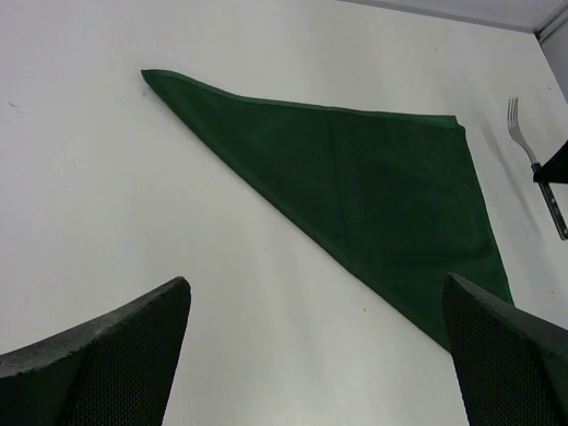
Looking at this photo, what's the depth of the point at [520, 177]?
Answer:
666 millimeters.
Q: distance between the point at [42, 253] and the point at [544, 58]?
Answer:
930 millimeters.
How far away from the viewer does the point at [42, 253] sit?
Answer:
410 millimeters.
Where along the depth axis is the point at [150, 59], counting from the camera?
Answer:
531 millimeters.
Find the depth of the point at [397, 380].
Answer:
468 millimeters.
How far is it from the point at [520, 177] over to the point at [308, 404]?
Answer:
498 millimeters.
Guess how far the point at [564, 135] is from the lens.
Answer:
749 millimeters.
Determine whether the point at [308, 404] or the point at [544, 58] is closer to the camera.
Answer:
The point at [308, 404].
